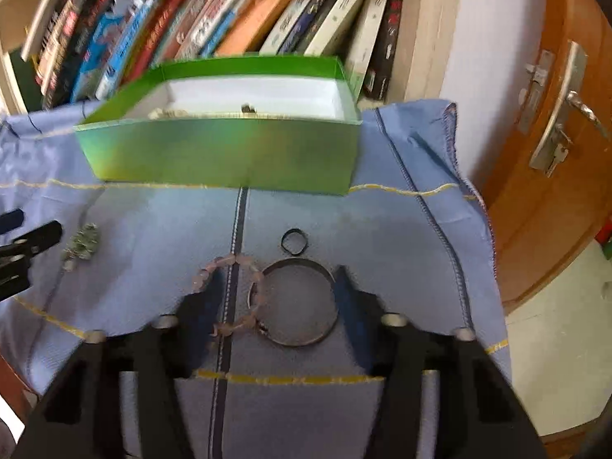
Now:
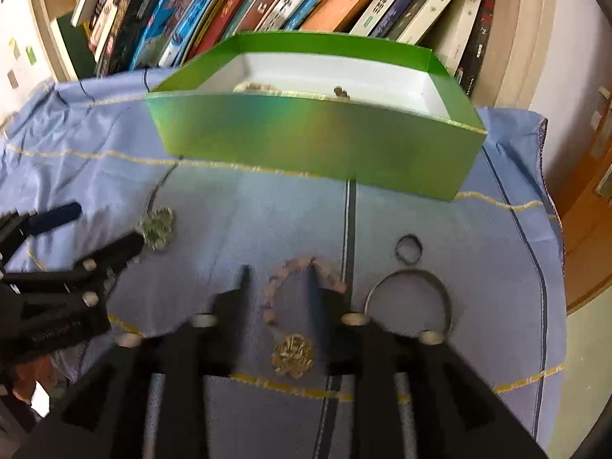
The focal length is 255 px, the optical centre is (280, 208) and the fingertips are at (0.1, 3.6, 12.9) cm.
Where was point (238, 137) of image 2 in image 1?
[155, 158]
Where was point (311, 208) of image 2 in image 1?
[209, 215]
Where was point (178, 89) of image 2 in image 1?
[104, 120]
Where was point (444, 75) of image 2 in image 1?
[342, 79]
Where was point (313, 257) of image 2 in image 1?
[218, 256]
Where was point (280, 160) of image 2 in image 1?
[192, 176]
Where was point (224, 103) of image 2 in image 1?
[141, 130]
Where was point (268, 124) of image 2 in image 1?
[180, 145]
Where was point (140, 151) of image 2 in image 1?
[76, 178]
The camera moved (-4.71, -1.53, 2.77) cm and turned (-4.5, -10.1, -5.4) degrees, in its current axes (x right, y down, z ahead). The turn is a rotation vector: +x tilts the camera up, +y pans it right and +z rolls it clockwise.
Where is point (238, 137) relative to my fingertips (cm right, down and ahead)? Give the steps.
Match in image 1: (155, 158)
Lens distortion: too large to triangulate
Depth by eye ≈ 19.7 cm
Right of the camera ≈ -3.3 cm
Down from the camera ≈ -5.7 cm
Offset = (right, down, depth) - fingertips = (-3.3, -5.7, 19.7) - (0.1, 3.6, 12.9) = (-3.4, -9.3, 6.8) cm
Between the fingers? no
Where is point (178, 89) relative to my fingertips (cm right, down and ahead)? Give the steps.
Match in image 1: (104, 120)
Lens distortion: too large to triangulate
Depth by eye ≈ 22.6 cm
Right of the camera ≈ -10.5 cm
Down from the camera ≈ -12.2 cm
Offset = (right, down, depth) - fingertips = (-10.5, -12.2, 22.6) - (0.1, 3.6, 12.9) = (-10.6, -15.8, 9.7) cm
Between the fingers? no
